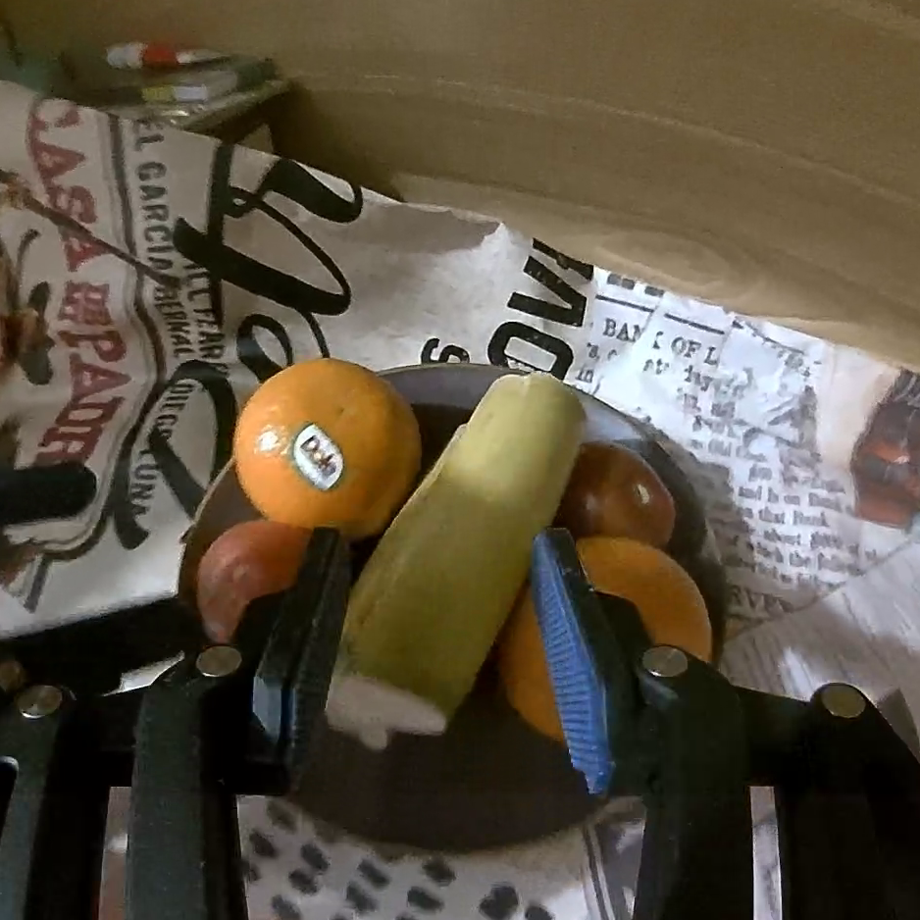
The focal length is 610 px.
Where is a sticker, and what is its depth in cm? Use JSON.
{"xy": [314, 452], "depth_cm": 19.0}
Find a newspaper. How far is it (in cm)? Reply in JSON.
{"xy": [107, 280], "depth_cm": 25.6}
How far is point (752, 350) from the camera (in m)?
0.274
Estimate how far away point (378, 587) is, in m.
0.150
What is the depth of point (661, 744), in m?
0.063
